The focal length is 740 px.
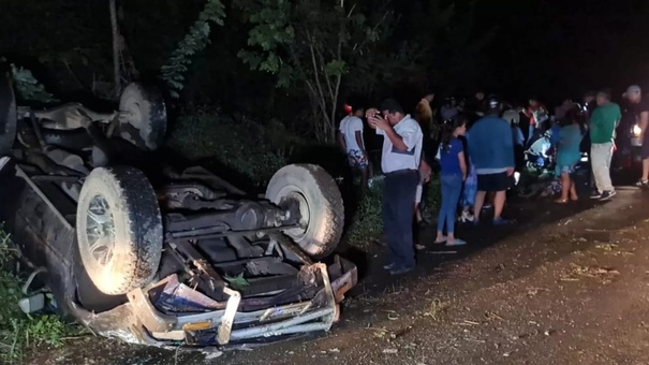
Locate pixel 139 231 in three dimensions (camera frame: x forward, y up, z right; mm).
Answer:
(4785, -315, -1192)

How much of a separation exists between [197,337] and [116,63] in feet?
28.5

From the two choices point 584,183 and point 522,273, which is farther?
point 584,183

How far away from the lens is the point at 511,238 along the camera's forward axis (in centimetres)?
859

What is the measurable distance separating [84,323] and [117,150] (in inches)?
84.9

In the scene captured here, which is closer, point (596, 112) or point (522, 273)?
point (522, 273)

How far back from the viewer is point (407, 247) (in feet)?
23.9

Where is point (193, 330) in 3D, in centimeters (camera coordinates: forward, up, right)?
(489, -97, -86)

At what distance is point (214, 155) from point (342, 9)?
3.00 m

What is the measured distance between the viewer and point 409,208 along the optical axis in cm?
712

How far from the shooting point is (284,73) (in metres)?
11.8

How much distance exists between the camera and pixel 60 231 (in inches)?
221

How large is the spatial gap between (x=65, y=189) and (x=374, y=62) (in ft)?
23.0

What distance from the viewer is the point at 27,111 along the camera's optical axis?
7.12 meters

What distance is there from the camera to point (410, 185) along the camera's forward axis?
7.09 meters

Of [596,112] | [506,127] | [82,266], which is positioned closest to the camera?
[82,266]

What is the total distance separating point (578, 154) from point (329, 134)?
4.13 m

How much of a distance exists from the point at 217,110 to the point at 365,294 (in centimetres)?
801

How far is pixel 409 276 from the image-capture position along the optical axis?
23.7ft

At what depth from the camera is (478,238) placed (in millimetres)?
8688

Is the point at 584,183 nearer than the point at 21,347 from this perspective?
No

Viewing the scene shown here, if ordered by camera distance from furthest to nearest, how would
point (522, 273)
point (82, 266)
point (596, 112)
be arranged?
point (596, 112) → point (522, 273) → point (82, 266)

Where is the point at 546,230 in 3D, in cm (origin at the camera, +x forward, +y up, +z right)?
(889, -57, 266)
